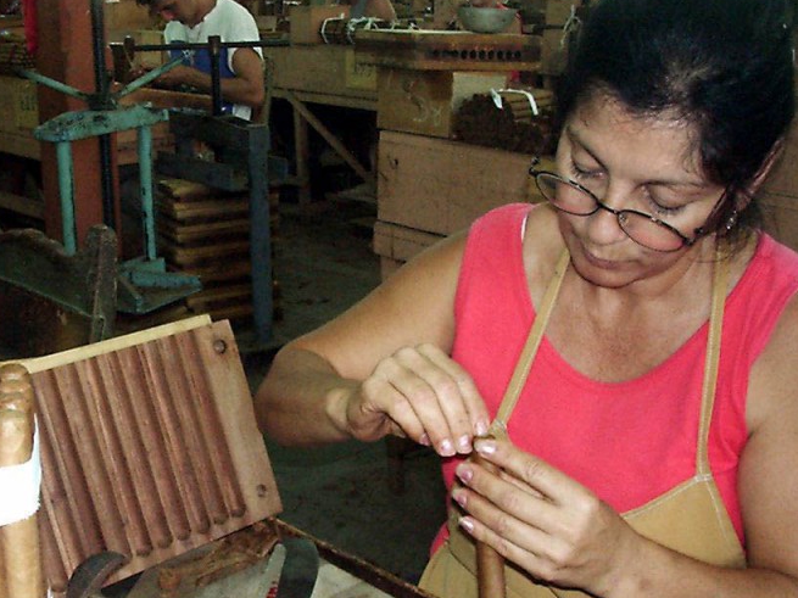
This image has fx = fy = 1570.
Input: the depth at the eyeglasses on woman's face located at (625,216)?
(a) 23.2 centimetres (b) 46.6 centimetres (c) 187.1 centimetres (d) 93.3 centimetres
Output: d
